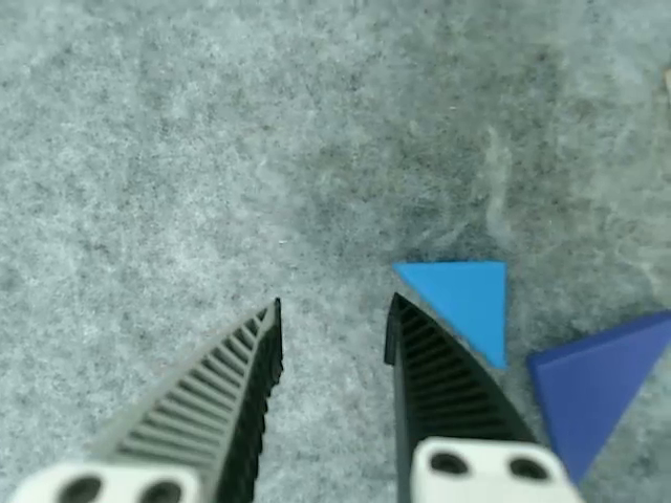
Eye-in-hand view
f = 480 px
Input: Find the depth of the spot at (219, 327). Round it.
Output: Looks like 15cm.
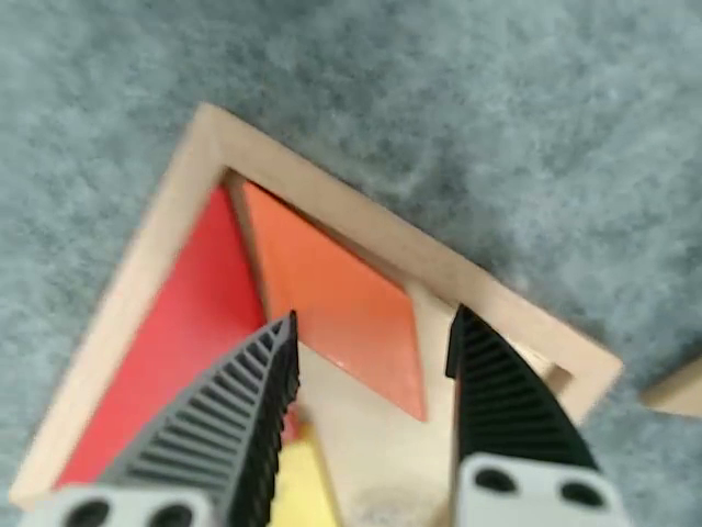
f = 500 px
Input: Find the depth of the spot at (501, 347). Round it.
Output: Looks like 10cm.
